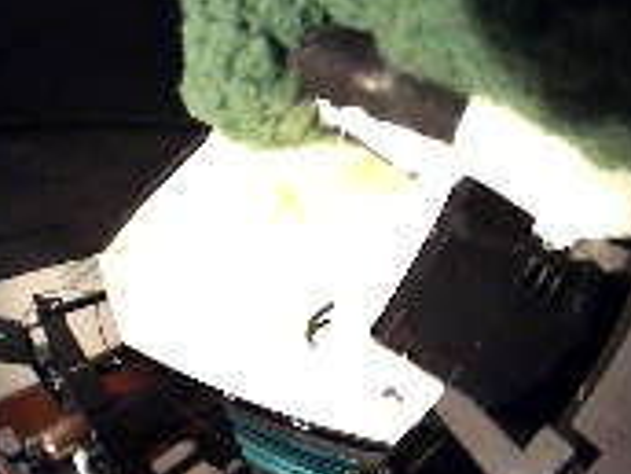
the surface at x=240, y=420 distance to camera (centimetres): 28
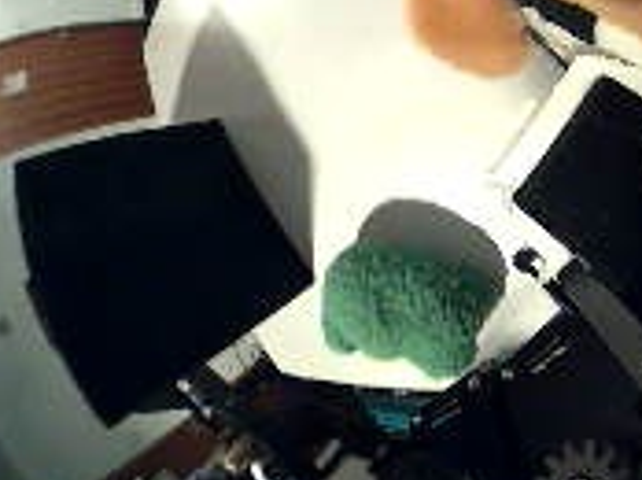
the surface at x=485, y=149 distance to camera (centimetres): 17
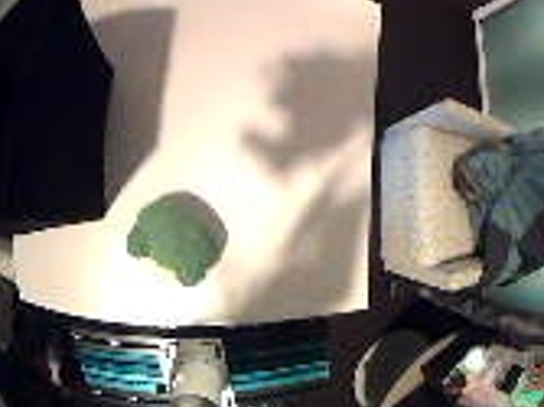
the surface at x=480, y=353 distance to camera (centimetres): 63
